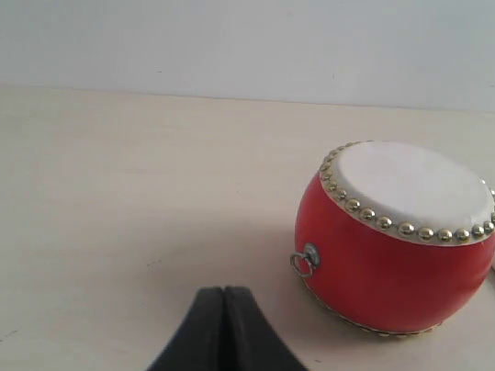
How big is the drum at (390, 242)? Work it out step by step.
Actual size ≈ 14.4 cm
Opposite edges: (350, 323), (435, 153)
Size in the image = √((435 - 350)² + (323 - 153)²) = 190 px
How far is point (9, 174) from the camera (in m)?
0.47
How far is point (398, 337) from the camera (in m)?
0.34
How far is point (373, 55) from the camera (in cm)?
64.0
